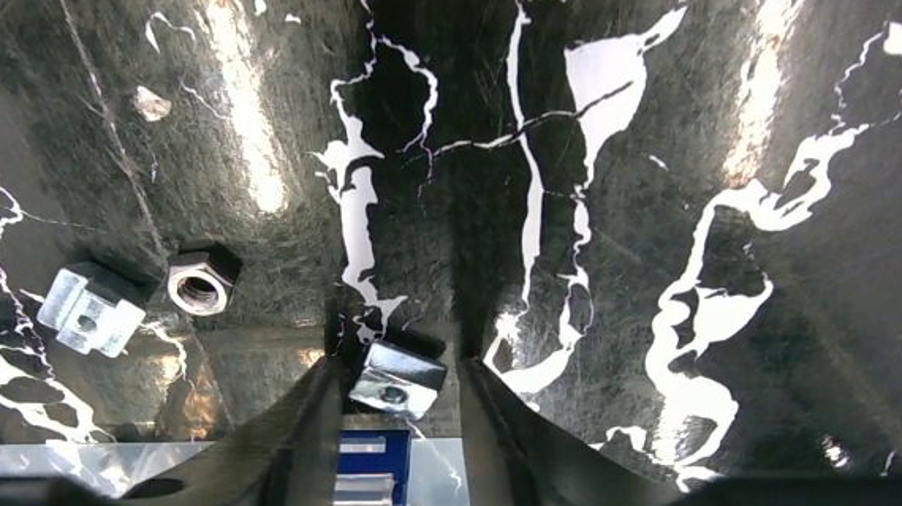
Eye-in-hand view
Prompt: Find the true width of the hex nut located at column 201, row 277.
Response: 1.4 centimeters

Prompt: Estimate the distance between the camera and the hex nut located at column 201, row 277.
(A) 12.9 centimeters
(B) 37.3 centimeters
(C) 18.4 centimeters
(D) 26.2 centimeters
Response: A

